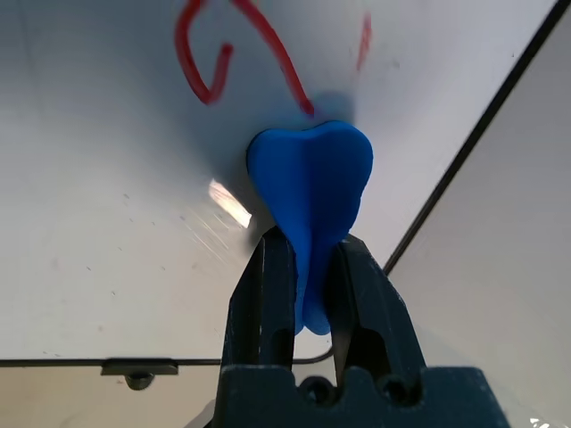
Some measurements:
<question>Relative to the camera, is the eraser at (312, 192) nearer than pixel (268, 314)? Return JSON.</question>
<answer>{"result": false}</answer>
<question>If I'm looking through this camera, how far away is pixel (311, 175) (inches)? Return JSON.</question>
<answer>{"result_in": 4.0}</answer>
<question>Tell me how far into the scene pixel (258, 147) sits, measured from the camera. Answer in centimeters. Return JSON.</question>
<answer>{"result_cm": 10.4}</answer>
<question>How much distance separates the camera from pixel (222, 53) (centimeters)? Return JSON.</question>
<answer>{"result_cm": 9.2}</answer>
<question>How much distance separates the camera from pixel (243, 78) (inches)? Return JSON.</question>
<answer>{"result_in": 3.8}</answer>
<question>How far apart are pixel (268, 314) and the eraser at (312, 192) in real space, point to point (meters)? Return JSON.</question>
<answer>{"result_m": 0.039}</answer>
